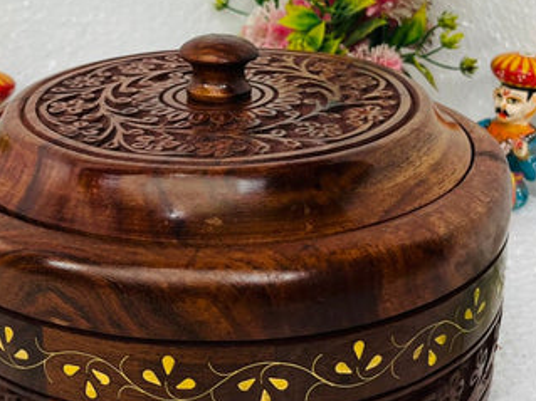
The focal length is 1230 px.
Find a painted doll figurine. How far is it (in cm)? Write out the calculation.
Pixel: (520, 116)
Opposite edges: (520, 54), (520, 207)
Span in pixels = 207 - 54 = 153 px
Actual span ~ 8.7 cm
Distance = focal length * actual span / span in pixels = 1230 * 8.7 / 153 = 69.9 cm
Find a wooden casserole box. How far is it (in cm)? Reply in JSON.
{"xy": [215, 282], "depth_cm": 44.6}
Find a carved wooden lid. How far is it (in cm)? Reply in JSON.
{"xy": [215, 146], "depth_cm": 50.6}
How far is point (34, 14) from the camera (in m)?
0.778
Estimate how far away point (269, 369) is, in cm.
45.6
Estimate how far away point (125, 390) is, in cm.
46.4
